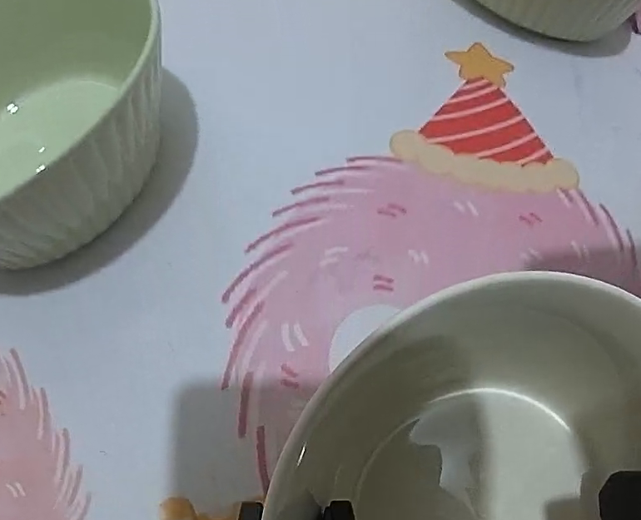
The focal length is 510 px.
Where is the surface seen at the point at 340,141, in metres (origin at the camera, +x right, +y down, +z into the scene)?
(0.007, -0.045, 0.188)

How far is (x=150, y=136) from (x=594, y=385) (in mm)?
150

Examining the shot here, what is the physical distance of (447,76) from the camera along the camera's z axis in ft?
0.673

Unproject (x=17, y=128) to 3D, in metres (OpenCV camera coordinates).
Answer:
(-0.129, -0.065, 0.193)

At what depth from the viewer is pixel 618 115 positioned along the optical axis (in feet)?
0.673

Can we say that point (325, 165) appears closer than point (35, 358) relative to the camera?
No

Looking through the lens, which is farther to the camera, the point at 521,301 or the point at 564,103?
the point at 564,103

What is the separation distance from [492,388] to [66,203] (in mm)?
131

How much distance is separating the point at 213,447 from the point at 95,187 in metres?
0.085

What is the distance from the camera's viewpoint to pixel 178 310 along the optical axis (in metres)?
0.160

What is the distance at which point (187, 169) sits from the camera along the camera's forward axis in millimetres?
182

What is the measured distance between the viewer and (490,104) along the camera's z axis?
20.0 centimetres

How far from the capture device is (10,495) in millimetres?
133

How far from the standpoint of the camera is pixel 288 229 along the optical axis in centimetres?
17.2

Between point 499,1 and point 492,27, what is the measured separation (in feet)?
0.050

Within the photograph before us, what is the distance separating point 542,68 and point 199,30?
0.506 feet

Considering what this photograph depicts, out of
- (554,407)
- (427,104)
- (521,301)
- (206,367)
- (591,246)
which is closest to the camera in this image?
(521,301)

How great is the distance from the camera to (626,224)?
7.10 inches

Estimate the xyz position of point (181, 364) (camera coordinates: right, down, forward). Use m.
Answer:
(-0.043, 0.032, 0.153)

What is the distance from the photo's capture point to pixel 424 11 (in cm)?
22.4

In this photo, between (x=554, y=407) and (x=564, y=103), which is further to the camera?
(x=564, y=103)

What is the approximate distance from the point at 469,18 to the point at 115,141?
0.179 metres

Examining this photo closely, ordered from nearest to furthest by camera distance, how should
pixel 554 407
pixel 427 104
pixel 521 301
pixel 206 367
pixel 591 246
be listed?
pixel 521 301 → pixel 554 407 → pixel 206 367 → pixel 591 246 → pixel 427 104
